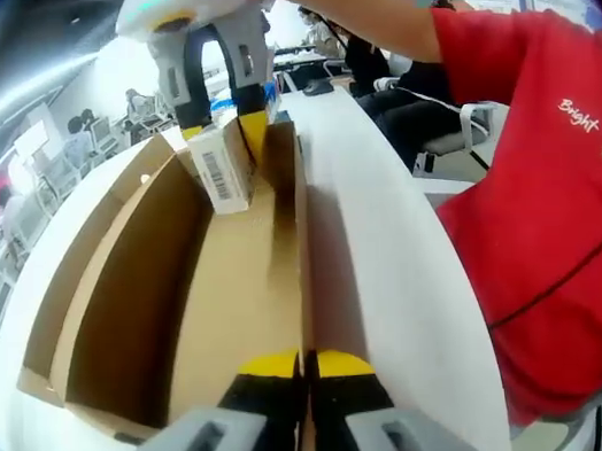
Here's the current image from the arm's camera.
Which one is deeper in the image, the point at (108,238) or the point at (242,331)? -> The point at (108,238)
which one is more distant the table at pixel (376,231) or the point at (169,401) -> The table at pixel (376,231)
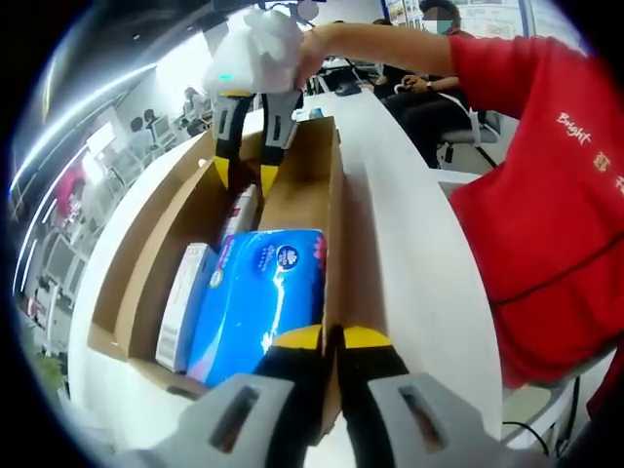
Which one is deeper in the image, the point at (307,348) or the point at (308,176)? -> The point at (308,176)
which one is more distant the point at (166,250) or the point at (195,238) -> The point at (195,238)
